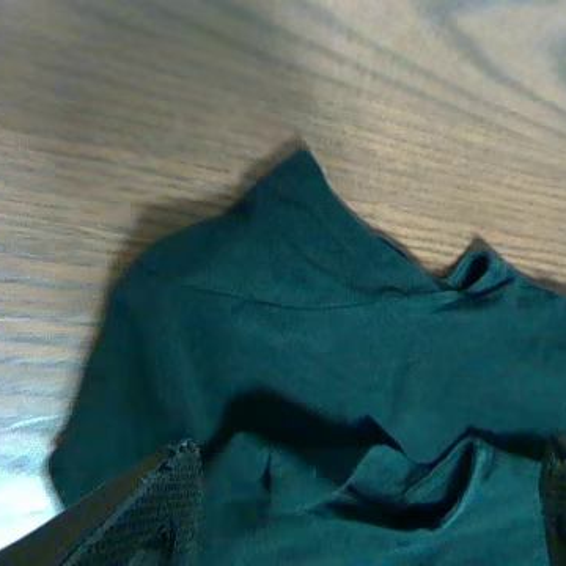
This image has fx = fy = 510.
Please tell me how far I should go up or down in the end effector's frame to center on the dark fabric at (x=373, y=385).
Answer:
down: 8.0cm
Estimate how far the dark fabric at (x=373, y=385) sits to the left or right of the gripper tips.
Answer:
right: 0.6cm
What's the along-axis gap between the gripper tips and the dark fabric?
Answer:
12.8cm
